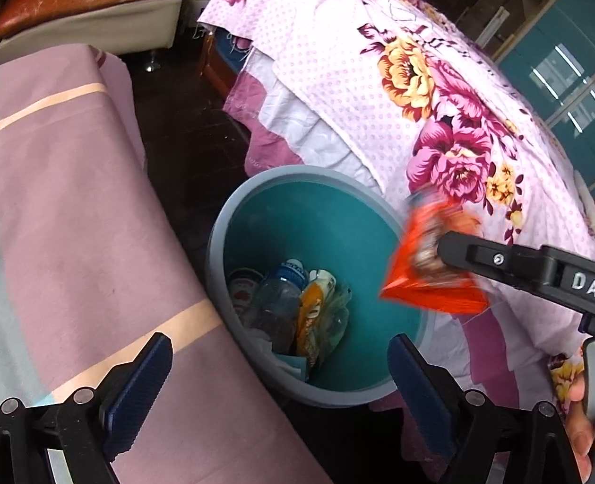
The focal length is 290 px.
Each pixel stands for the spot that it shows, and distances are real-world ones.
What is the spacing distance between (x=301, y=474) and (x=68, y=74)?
0.351 m

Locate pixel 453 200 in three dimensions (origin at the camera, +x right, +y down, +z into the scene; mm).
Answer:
(187, -52, 311)

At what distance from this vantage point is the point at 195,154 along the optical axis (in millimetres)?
841

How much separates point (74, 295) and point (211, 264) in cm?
10.6

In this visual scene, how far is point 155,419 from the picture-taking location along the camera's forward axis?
10.3 cm

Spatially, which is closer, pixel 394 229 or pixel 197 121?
pixel 394 229

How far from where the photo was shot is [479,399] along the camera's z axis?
6.4 cm

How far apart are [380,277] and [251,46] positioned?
472 mm

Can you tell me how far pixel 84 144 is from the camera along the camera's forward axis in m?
0.147

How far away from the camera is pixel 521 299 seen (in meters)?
0.244

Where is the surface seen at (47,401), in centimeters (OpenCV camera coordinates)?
(-11.6, 7.2, 8.1)

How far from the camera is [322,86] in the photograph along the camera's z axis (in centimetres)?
37.9

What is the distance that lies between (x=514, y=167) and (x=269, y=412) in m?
0.354

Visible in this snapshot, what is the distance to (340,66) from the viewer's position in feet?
1.149

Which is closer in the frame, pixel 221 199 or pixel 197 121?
pixel 221 199

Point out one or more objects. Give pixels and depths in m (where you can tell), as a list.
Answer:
- yellow-orange packet (314,312): 0.335 m
- sofa (97,4)
- tabletop (50,236): 0.115 m
- clear plastic bottle (277,298)

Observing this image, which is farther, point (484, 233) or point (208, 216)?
point (208, 216)

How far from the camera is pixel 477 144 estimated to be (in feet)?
0.914
